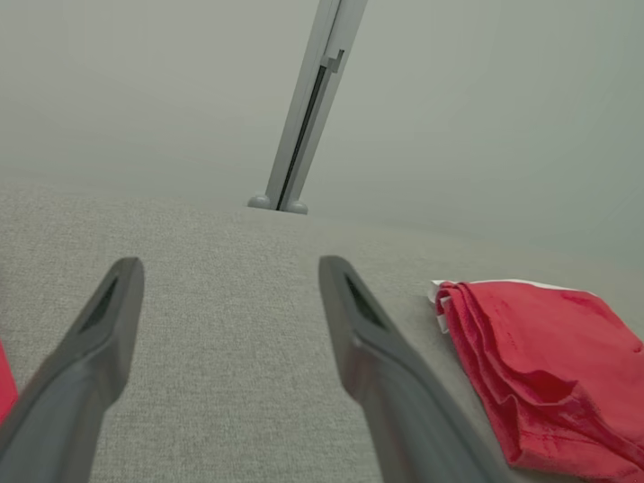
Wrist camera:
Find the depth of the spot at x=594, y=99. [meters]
0.864 meters.
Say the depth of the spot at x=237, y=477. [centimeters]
18.6 centimeters.
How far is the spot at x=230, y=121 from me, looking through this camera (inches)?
27.3 inches.
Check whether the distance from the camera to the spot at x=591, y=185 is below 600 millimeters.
No.
